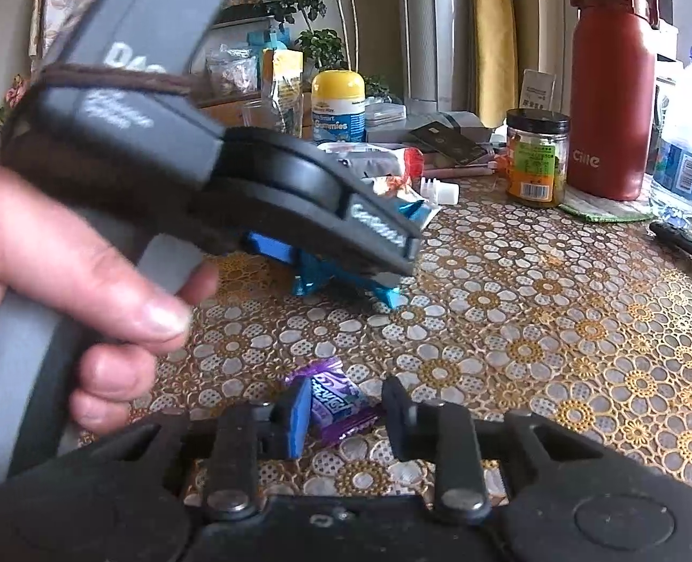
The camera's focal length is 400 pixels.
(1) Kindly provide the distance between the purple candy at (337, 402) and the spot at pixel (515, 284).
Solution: about 0.147 m
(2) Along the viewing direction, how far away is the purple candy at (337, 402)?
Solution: about 0.143 m
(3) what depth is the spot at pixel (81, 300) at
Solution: about 0.083 m
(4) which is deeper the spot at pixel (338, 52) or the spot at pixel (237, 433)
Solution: the spot at pixel (338, 52)
